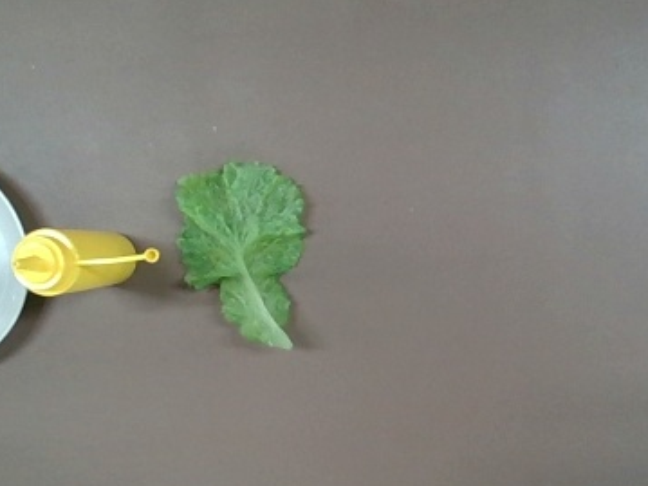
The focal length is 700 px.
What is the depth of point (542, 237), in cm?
62.4
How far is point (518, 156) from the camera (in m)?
0.617
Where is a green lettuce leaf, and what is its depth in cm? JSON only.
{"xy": [244, 233], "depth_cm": 61.0}
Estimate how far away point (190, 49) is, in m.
0.613
